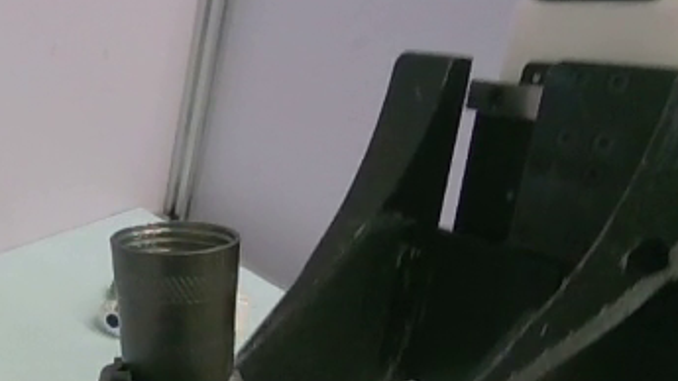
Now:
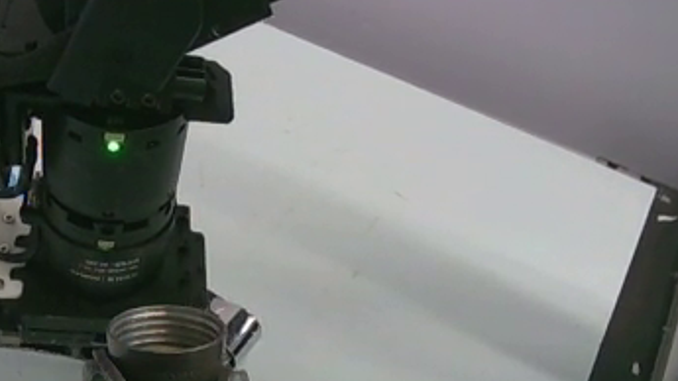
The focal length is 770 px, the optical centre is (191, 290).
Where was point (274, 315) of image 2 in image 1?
out of view
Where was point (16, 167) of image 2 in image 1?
out of view
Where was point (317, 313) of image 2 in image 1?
out of view
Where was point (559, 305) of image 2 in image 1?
out of view
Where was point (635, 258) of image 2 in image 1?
out of view
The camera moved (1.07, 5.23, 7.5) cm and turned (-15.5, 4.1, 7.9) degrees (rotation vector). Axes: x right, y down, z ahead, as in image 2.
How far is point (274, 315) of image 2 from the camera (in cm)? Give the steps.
Match in image 1: out of view, so can't triangulate
Depth by eye ≈ 50.3 cm
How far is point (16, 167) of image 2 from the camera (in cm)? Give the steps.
Match in image 1: out of view, so can't triangulate
Depth by eye ≈ 30.4 cm
